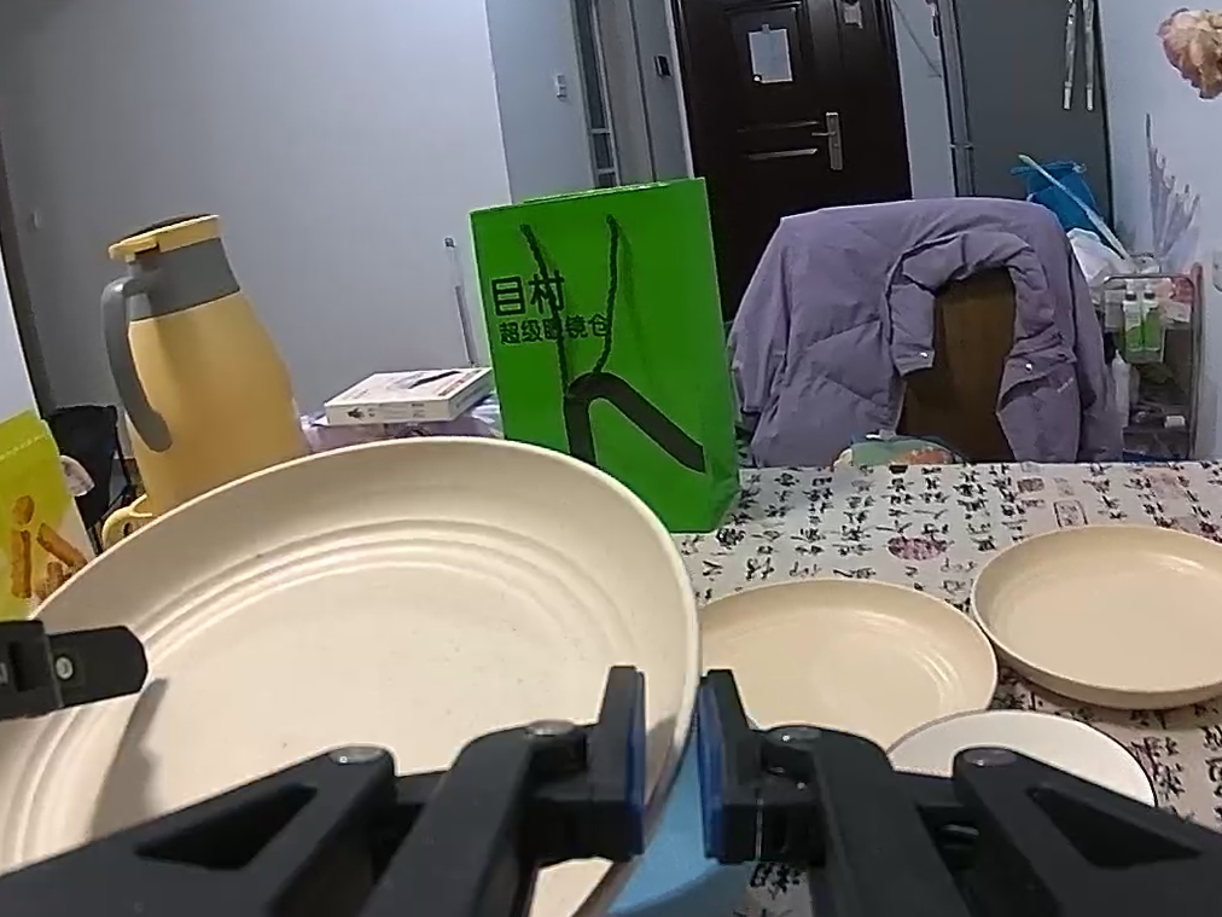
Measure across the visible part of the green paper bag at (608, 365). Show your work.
Physical size ≈ 19.5 cm
Opposite edges: (495, 381), (726, 349)
Apparent size = √((726 - 495)² + (381 - 349)²) = 233 px
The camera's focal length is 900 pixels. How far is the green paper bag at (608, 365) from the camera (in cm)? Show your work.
Distance from the camera = focal length × physical size / apparent size = 900 × 19.5 / 233 = 75.3 cm
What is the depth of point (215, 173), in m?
3.21
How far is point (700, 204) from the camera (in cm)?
71.7
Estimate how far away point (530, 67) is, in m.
3.10
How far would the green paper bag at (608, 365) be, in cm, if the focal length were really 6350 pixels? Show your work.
Distance from the camera = focal length × physical size / apparent size = 6350 × 19.5 / 233 = 531.4 cm
